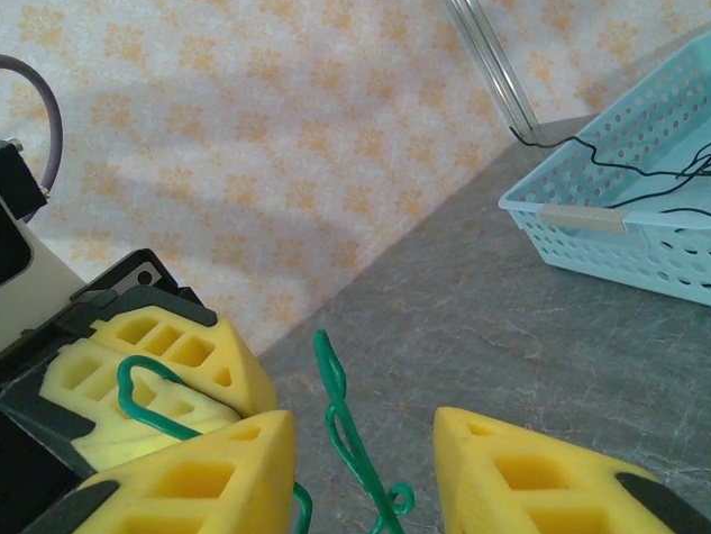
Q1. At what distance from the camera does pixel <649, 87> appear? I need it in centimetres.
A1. The camera is 43.1 centimetres from pixel <649, 87>.

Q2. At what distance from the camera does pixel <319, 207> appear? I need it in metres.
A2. 0.710 metres or so.

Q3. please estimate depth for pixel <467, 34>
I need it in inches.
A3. Close to 28.4 inches.

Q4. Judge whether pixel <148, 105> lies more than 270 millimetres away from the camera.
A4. yes

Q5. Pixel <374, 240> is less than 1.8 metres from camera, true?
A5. yes

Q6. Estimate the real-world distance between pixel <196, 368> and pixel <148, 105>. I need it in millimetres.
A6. ~600 millimetres

